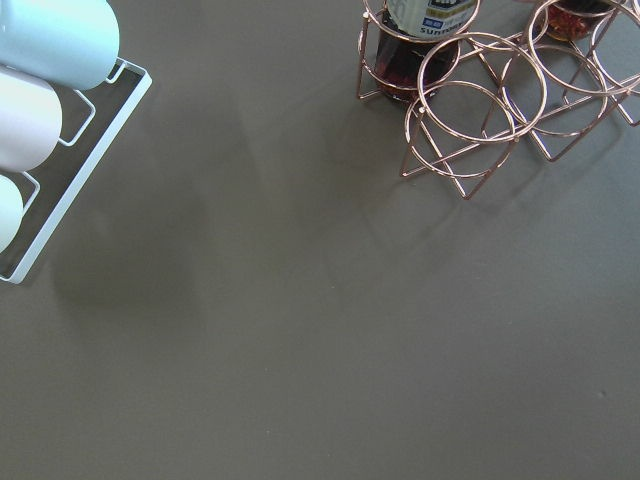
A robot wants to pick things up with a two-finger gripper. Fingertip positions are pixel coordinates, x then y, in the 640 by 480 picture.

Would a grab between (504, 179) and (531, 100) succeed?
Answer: Yes

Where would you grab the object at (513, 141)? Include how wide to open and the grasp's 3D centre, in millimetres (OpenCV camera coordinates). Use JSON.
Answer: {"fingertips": [[489, 192], [527, 89]], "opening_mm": 88, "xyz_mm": [132, -73, 327]}

